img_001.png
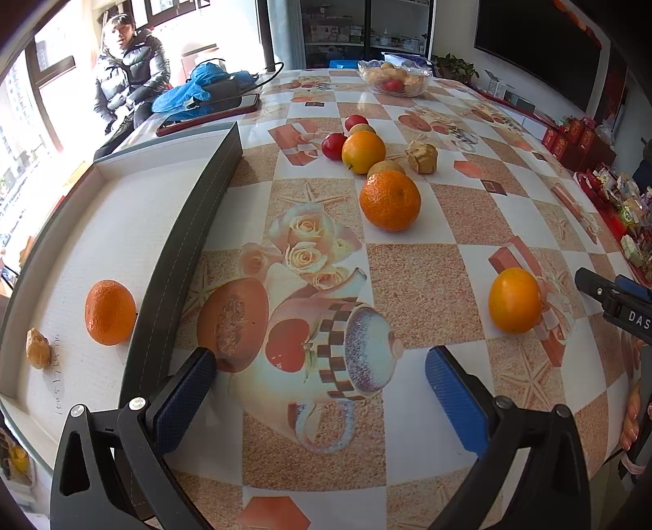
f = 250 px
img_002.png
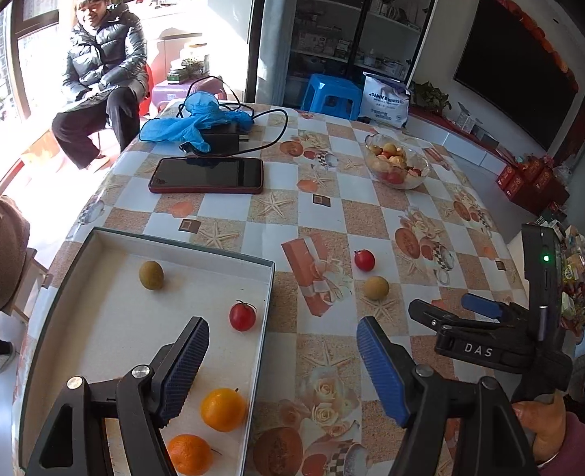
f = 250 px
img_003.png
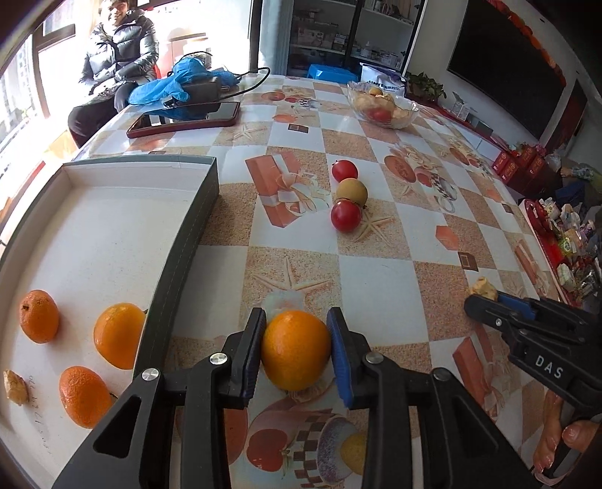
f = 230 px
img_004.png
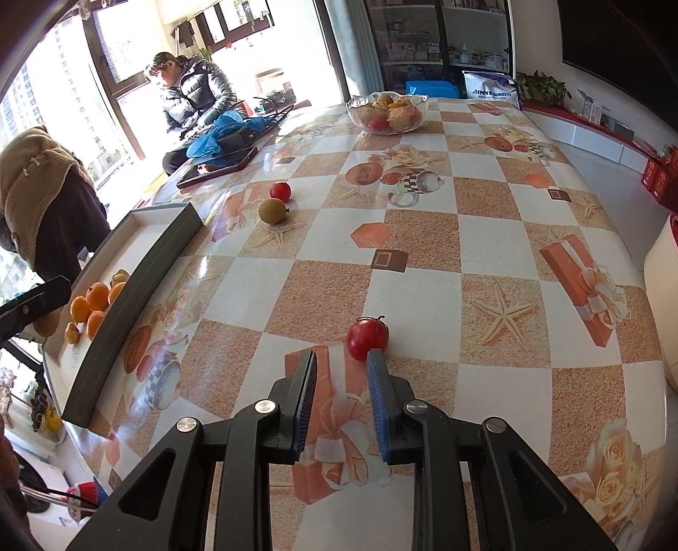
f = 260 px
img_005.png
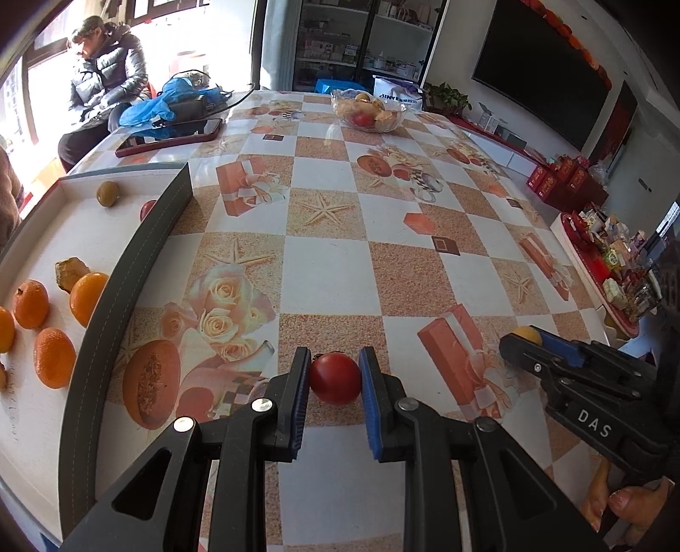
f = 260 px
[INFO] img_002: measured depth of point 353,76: 150.8 cm
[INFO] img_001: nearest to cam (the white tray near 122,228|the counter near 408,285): The counter
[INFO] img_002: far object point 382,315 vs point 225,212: Point 225,212
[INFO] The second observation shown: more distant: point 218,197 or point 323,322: Point 218,197
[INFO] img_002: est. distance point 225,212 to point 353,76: 174.9 cm
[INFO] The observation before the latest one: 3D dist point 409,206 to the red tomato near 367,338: 13.8 cm
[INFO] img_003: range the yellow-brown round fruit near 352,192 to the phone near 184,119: 24.6 cm
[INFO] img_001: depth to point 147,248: 14.9 cm
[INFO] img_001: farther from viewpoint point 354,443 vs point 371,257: Point 371,257
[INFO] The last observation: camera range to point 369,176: 26.1 cm
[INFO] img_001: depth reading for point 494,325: 11.7 cm
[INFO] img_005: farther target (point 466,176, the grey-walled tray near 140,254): Point 466,176
